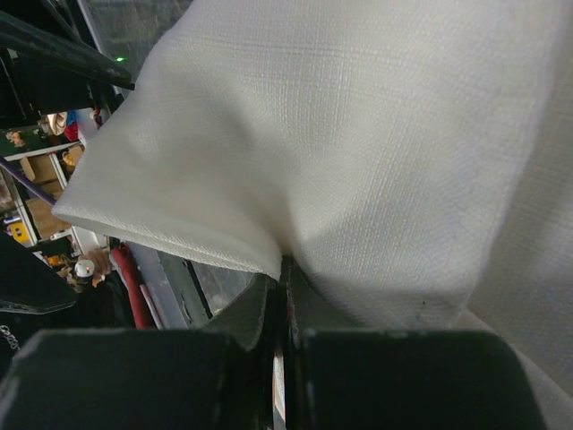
Answer this for the image: pixel (300, 83) closer to the camera than pixel (527, 175)? Return a boolean.
false
Answer this for the image: pixel (223, 200) closer to the camera than pixel (519, 216)? Return a boolean.
false
Where along the depth axis is pixel (191, 26), counting from the camera, in meters?
0.104
Camera distance of pixel (283, 145), in meters?
0.108
What's the distance from my viewpoint to pixel (92, 169), in meters?
0.113
Using depth, how far is pixel (283, 145) from pixel (527, 175), in meters?
0.065
